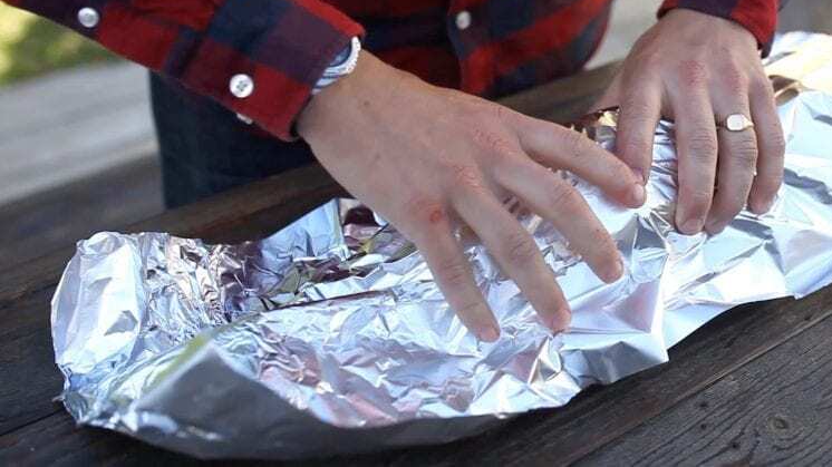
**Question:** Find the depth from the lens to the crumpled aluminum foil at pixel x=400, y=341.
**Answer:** 89.7 cm

